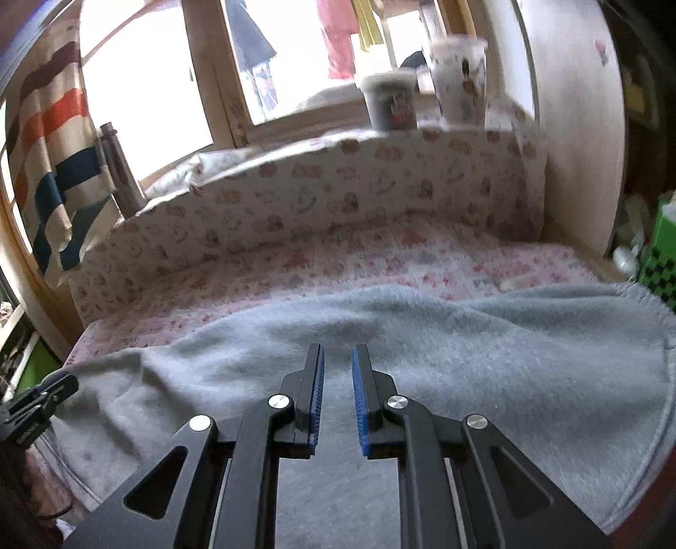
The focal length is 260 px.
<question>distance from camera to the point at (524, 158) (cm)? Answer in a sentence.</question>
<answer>The point at (524, 158) sits about 32.2 cm away.</answer>
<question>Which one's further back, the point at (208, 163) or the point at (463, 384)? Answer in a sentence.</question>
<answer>The more distant is the point at (208, 163).</answer>
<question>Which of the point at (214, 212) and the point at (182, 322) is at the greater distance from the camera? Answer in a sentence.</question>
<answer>The point at (214, 212) is the more distant one.</answer>
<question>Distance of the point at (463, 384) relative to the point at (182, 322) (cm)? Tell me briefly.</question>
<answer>Somewhere around 34.1 cm.</answer>
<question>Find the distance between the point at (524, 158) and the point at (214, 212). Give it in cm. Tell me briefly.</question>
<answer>Around 53.7 cm.</answer>
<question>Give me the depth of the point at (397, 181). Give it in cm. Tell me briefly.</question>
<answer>Depth: 38.5 cm.</answer>
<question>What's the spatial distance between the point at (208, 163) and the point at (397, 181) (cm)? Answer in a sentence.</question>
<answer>They're about 33.6 cm apart.</answer>
